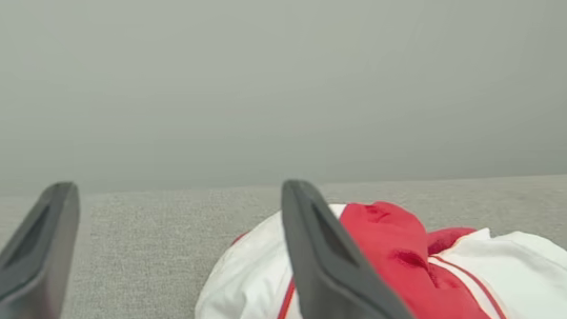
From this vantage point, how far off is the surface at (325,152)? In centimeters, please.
77.0 centimeters

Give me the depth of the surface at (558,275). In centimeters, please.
35.9 centimeters

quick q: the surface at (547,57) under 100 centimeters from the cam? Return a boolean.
true

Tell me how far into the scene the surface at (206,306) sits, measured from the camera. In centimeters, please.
28.2 centimeters

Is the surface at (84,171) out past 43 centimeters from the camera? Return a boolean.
true

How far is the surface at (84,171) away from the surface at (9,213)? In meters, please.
0.285 meters

